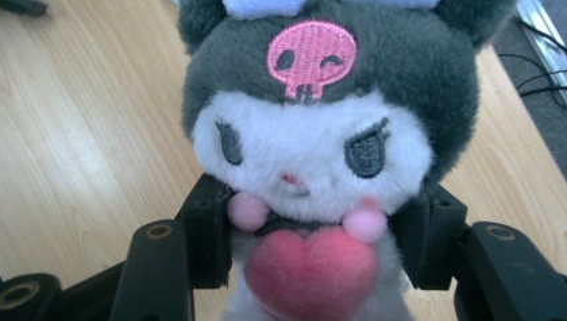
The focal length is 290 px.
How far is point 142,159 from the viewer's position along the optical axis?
0.32 metres

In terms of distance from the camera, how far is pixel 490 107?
1.098 feet

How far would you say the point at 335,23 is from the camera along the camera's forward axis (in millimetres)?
60

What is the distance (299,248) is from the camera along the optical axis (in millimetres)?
74

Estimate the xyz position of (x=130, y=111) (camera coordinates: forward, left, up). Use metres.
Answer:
(0.320, 0.168, 0.054)

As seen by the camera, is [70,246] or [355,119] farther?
[70,246]

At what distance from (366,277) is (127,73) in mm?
338

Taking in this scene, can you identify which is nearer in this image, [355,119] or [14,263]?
[355,119]

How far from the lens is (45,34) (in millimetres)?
318

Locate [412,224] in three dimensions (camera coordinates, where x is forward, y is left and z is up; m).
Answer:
(0.078, -0.034, -0.017)

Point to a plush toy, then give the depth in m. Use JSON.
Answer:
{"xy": [308, 134], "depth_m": 0.065}

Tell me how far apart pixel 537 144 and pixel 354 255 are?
38.5 centimetres

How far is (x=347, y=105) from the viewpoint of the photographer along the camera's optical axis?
6.3 cm

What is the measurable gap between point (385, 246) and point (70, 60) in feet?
1.24

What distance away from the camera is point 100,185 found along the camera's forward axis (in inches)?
12.50

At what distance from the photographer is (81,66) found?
1.047 ft

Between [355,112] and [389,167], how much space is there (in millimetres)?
15
